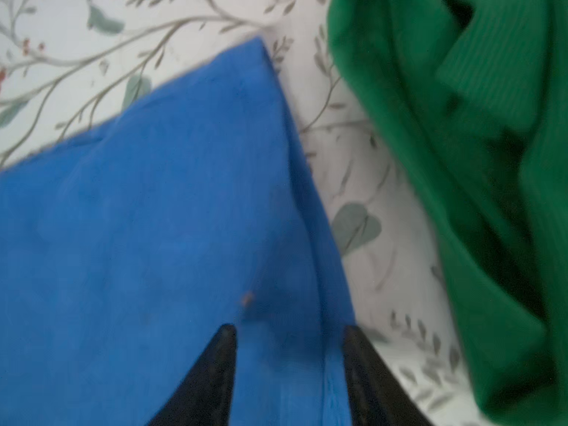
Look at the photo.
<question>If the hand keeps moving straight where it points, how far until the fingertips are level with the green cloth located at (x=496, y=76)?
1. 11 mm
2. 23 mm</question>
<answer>1. 11 mm</answer>
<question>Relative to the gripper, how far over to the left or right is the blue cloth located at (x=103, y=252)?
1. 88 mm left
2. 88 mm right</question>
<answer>1. 88 mm left</answer>
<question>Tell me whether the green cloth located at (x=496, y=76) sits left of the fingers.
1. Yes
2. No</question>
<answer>2. No</answer>
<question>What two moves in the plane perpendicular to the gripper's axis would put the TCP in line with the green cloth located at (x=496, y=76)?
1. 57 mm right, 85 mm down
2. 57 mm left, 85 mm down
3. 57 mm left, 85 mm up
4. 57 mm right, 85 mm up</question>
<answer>4. 57 mm right, 85 mm up</answer>
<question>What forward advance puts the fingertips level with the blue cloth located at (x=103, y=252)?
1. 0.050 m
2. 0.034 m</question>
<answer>2. 0.034 m</answer>
